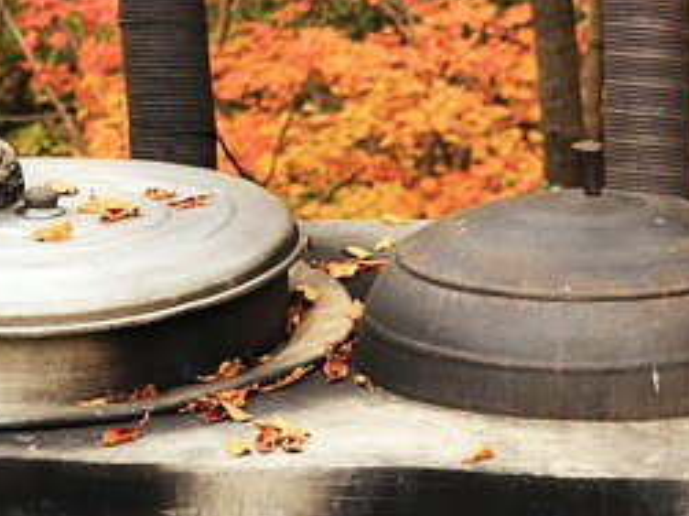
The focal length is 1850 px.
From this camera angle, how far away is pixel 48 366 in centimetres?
534

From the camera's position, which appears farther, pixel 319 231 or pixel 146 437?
pixel 319 231

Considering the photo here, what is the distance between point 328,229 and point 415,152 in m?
5.82

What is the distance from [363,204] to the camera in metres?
13.1

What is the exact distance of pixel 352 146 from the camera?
13366mm

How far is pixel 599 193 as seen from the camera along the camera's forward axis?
5700mm

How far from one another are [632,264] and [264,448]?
120cm

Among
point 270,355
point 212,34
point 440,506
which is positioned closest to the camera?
point 440,506

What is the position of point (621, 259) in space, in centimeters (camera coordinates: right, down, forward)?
(80, 1, 541)

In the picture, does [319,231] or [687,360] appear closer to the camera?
[687,360]

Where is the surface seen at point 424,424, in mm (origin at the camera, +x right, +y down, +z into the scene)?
(226, 472, 5279)

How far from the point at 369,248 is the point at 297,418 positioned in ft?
6.53

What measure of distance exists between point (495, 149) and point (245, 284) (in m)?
7.83

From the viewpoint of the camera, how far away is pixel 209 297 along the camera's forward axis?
5.48m

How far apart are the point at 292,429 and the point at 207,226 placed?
3.04 ft

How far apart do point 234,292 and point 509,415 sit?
0.90 m

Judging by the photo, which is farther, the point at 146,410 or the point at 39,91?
the point at 39,91

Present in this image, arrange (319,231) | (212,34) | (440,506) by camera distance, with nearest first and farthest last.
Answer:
(440,506)
(319,231)
(212,34)

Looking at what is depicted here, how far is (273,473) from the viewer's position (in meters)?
4.95

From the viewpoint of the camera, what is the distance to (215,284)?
217 inches

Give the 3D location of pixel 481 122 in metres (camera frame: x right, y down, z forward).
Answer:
(0.94, -0.93, 12.87)

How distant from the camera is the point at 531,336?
533 centimetres

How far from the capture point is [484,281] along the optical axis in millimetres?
5462
